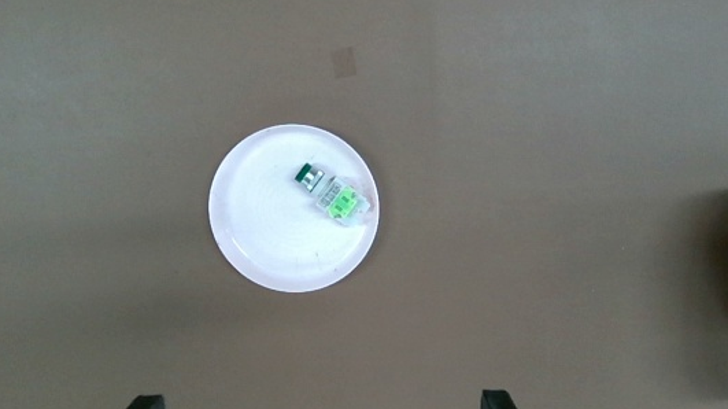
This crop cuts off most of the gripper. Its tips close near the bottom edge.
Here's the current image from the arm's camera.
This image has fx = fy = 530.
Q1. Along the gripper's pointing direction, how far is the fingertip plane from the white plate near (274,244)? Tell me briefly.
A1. 42.4 cm from the fingertips.

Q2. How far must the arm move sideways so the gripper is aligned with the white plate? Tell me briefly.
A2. About 8.6 cm left, I think.

